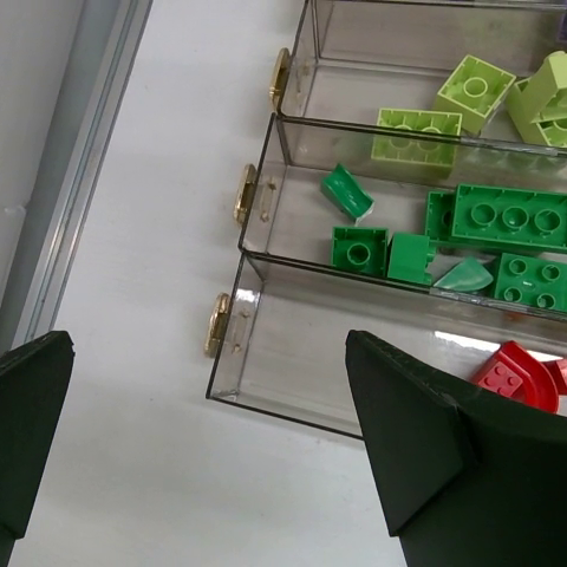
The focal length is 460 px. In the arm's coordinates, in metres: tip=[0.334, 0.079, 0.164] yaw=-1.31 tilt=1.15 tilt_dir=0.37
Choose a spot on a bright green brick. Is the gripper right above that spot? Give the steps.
Bright green brick: pixel (562, 91)
Spot straight below the gripper: (268, 372)
Error right in the image ≈ 0.165 m
Error up in the image ≈ 0.137 m
Image right, in the arm's axes = (cos(yaw), sin(yaw)) = (cos(-1.31), sin(-1.31)) = (0.258, -0.966)
Image up, in the arm's axes = (-sin(yaw), cos(yaw)) = (0.966, 0.258)
Move = error right × image right + error up × image up = 0.165 × (0.258, -0.966) + 0.137 × (0.966, 0.258) = (0.175, -0.124) m
Goal = tip + move = (0.334, 0.079) + (0.175, -0.124) = (0.509, -0.045) m
Length of the move = √(0.175² + (-0.124)²) = 0.214 m
Lined up (within 0.02 m)? 0.214 ≥ 0.02, so no
